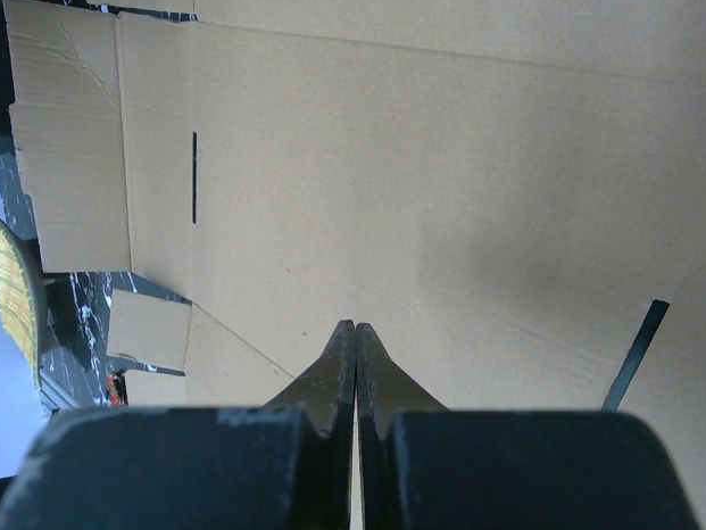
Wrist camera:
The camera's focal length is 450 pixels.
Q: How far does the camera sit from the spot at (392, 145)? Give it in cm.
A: 18.3 centimetres
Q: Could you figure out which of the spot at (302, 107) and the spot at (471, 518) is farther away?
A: the spot at (302, 107)
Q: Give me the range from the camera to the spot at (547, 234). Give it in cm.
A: 15.0 centimetres
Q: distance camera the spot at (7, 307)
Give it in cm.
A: 60.1 centimetres
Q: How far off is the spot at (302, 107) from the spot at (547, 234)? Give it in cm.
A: 12.6 centimetres
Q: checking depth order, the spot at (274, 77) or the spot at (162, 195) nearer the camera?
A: the spot at (274, 77)
